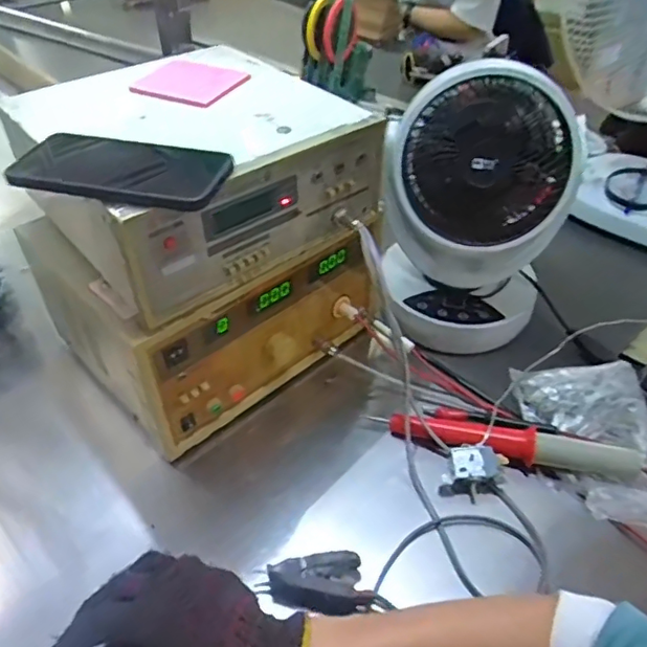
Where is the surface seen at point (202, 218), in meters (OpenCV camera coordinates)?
(-0.098, -0.085, 0.472)

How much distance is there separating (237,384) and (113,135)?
27.5 centimetres

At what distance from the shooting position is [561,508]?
1.916 ft

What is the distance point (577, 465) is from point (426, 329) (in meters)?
0.24

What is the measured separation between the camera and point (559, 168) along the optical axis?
25.23 inches

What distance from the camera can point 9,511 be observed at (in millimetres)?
584

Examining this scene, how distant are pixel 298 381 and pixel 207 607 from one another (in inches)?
12.36

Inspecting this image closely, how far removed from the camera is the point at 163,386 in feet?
1.81

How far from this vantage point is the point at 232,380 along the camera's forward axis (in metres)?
0.62

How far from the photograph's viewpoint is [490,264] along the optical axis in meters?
0.73

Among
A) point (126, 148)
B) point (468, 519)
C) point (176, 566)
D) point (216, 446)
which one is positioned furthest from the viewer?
point (216, 446)

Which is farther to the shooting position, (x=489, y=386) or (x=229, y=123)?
(x=489, y=386)

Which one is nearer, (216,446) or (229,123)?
(229,123)

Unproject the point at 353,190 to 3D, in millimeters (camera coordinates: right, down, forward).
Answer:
(29, -131, 574)

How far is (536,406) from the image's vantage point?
25.71 inches

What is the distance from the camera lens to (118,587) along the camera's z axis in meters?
0.42

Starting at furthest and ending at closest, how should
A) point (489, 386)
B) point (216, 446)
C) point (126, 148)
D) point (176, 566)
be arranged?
point (489, 386) > point (216, 446) > point (126, 148) > point (176, 566)

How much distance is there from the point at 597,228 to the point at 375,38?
0.83 m

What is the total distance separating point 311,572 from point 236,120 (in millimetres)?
411

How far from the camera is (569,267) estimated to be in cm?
97.4

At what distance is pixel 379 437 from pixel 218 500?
18.5 cm

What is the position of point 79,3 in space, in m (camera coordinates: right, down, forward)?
(-0.827, -1.082, 1.973)

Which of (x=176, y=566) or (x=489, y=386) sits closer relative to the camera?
(x=176, y=566)
